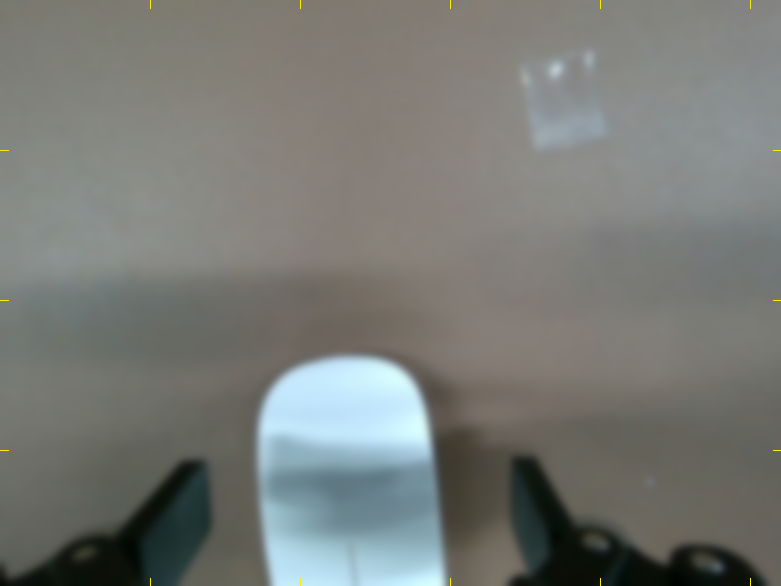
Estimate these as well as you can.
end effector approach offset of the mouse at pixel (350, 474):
0.7 cm.
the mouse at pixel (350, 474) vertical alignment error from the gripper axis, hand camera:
Down 0.5 cm.
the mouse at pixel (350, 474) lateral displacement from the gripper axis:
Left 0.5 cm.
